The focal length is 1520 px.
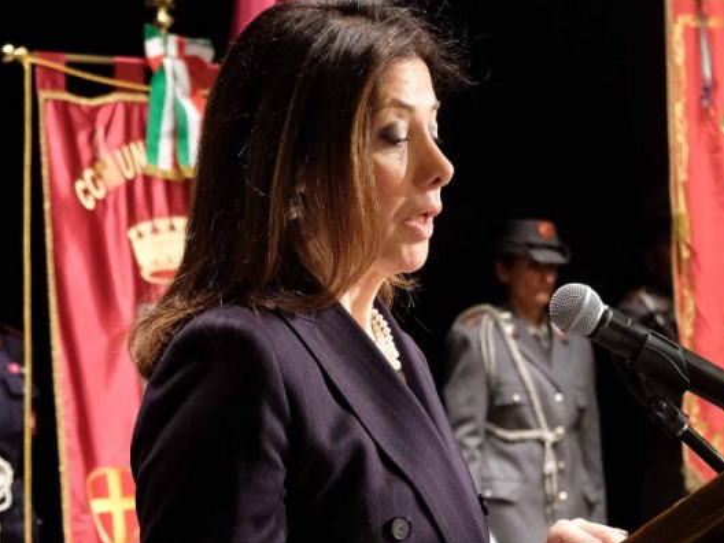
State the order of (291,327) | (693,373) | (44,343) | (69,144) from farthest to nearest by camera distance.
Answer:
(44,343), (69,144), (693,373), (291,327)

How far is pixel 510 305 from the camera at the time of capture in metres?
4.62

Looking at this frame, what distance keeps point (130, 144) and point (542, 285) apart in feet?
4.47

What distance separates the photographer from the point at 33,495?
16.1 feet

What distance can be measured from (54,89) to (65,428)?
864 millimetres

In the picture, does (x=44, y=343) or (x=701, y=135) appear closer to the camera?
(x=701, y=135)

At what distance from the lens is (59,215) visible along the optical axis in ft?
12.5

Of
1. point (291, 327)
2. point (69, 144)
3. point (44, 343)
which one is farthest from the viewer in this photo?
point (44, 343)

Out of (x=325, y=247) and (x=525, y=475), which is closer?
(x=325, y=247)

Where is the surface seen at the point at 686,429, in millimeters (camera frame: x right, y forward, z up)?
(346, 1617, -169)

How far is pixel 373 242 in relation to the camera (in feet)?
4.48

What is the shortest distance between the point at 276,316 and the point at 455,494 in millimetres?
226

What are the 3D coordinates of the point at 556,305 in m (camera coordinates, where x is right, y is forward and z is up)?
(0.20, 1.60, -0.04)

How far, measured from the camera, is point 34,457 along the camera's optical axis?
488 cm

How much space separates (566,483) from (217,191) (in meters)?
3.21

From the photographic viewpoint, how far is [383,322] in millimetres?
1554

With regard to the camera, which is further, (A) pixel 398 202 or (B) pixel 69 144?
(B) pixel 69 144

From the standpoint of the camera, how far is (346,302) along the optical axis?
1438 millimetres

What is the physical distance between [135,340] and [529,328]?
3239 millimetres

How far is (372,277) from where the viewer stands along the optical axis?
1.43 metres

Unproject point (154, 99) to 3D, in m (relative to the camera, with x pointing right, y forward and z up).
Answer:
(-0.53, 3.90, 0.44)

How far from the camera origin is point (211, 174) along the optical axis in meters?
1.40

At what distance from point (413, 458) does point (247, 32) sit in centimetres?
43
